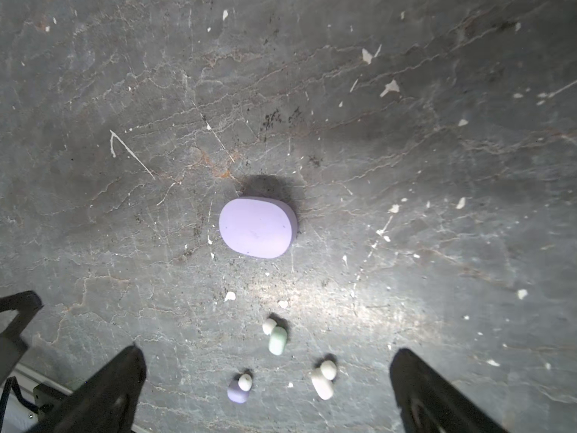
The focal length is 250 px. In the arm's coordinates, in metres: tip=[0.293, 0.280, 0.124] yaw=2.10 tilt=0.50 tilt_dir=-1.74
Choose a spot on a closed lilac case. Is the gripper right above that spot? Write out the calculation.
Closed lilac case: at (256, 227)
Where the gripper would land: (323, 261)
Error right in the image ≈ -0.044 m
Error up in the image ≈ 0.027 m
Image right, in the arm's axes = (cos(yaw), sin(yaw)) = (cos(2.10), sin(2.10)) = (-0.505, 0.863)
Image up, in the arm's axes = (-sin(yaw), cos(yaw)) = (-0.863, -0.505)
Move = error right × image right + error up × image up = -0.044 × (-0.505, 0.863) + 0.027 × (-0.863, -0.505) = (-0.001, -0.052) m
Target = tip + move = (0.293, 0.280) + (-0.001, -0.052) = (0.292, 0.228) m
Length of the move = √((-0.001)² + (-0.052)²) = 0.052 m
Lined up (within 0.02 m)? 0.052 ≥ 0.02, so no
